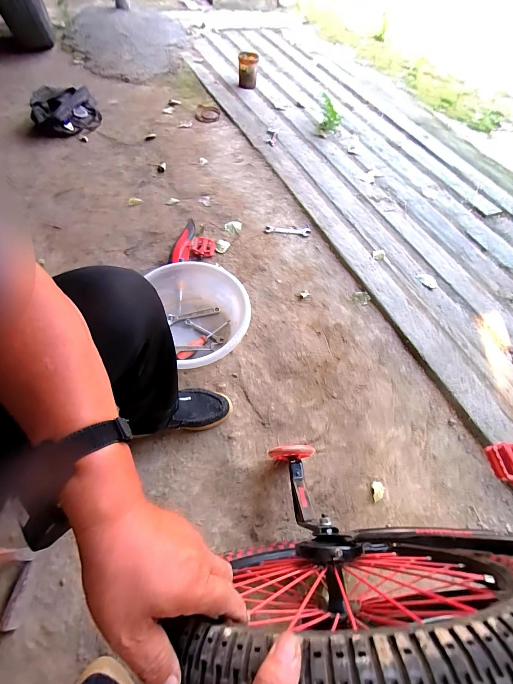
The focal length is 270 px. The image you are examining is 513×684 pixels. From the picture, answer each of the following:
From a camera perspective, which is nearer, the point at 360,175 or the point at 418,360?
the point at 418,360

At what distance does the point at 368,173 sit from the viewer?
3.944ft

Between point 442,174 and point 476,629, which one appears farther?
point 442,174

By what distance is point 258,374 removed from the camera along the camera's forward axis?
0.796m

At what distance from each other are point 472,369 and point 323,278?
21.00 inches

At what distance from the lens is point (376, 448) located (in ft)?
2.362

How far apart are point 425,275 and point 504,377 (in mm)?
403

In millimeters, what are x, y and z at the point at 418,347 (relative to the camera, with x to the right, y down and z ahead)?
(493, 16, 832)

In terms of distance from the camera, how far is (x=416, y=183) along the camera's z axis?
3.917 ft

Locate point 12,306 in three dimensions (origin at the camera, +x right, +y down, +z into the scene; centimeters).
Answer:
(-19.4, -2.8, 21.7)

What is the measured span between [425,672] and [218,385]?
64.4 cm

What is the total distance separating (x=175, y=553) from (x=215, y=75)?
2467mm

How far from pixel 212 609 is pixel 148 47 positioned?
2763 mm

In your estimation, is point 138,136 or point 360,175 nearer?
point 360,175

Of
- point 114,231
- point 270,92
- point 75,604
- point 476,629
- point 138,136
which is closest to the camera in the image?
point 476,629

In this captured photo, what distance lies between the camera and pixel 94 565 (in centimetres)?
19.5

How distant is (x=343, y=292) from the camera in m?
0.948

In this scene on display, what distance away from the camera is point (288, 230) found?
3.508ft

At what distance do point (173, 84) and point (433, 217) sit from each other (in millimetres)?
1855

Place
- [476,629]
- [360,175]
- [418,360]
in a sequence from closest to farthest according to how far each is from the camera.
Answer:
[476,629] → [418,360] → [360,175]

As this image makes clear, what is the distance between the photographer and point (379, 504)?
2.166ft

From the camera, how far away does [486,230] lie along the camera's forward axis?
1.068 metres

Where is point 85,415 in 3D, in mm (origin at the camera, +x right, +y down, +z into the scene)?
(-141, 61, 225)
